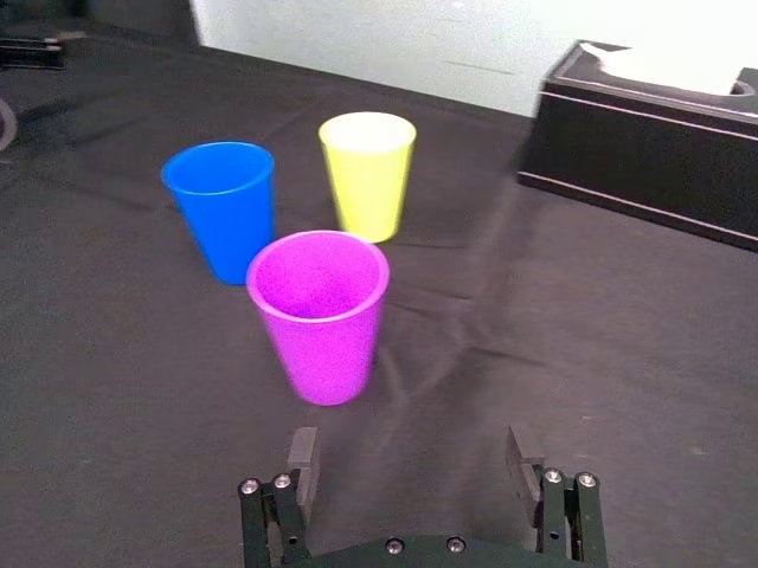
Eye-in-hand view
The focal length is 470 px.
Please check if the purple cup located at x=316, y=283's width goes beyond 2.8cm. Yes
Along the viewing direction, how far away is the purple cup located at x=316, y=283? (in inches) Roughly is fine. 10in
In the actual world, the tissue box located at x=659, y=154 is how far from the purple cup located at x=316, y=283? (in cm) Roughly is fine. 29cm
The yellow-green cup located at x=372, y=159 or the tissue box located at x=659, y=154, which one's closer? The yellow-green cup
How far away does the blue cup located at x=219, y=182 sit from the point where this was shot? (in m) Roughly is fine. 0.32m
